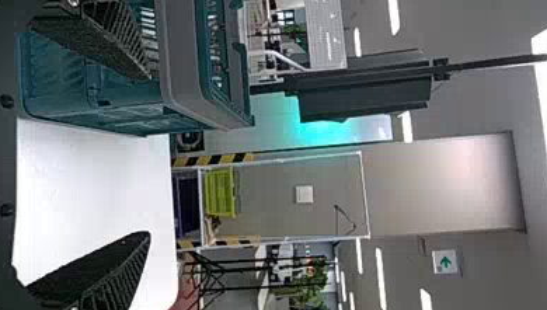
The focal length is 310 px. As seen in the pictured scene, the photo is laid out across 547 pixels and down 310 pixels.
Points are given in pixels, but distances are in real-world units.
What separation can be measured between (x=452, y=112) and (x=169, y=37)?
329.2 centimetres

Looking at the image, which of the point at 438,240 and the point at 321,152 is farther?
the point at 438,240

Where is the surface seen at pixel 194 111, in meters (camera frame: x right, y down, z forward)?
(-0.105, -0.058, 0.403)

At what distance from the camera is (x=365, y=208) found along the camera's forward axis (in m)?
2.096

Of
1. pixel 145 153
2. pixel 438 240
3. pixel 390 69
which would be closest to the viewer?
pixel 145 153

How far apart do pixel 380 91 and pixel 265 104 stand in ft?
3.285

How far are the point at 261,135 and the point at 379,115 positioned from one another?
0.924 m

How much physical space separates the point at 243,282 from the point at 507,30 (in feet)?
11.433

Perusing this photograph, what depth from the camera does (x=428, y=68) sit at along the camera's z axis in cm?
154.3

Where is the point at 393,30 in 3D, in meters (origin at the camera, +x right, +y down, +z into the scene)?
(1.745, -1.820, 4.420)

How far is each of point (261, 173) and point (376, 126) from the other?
3.142ft

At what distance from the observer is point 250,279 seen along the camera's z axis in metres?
3.617

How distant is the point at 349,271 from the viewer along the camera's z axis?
5.614 meters

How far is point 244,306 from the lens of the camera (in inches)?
132.76

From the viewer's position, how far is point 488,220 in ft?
7.139

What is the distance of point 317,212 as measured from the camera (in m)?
2.306

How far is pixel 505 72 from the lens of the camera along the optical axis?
2.286 metres

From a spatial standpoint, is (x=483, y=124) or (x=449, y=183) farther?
(x=483, y=124)

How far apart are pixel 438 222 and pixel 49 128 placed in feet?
7.878

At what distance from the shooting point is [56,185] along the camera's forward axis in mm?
420

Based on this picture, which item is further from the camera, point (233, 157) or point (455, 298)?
point (455, 298)

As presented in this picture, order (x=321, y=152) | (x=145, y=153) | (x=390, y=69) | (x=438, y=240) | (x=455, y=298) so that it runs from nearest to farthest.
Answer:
(x=145, y=153), (x=390, y=69), (x=321, y=152), (x=455, y=298), (x=438, y=240)

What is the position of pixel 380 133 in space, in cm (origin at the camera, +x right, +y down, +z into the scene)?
(82.7, -16.3, 235.3)
